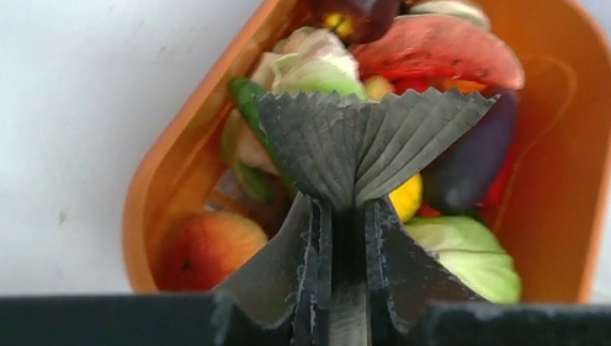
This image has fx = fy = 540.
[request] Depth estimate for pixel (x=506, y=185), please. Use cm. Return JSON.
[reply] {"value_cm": 46.6}
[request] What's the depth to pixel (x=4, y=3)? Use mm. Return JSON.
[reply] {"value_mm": 437}
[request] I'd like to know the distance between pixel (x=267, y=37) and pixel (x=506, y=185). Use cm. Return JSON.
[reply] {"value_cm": 25.1}
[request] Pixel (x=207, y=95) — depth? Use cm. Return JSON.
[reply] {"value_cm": 29.7}
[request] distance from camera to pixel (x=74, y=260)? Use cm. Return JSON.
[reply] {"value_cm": 40.5}
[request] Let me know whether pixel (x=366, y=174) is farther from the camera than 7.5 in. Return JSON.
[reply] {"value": false}
